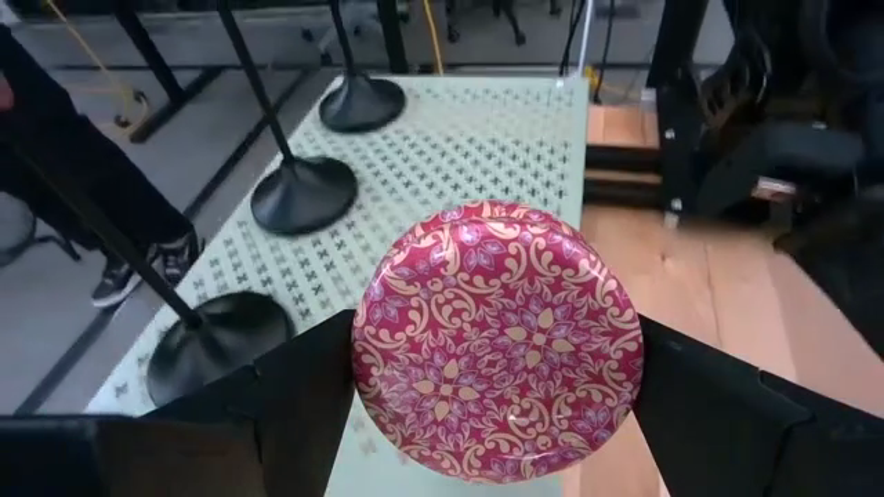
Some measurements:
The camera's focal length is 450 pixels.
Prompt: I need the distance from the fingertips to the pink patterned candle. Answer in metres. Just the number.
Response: 0.021

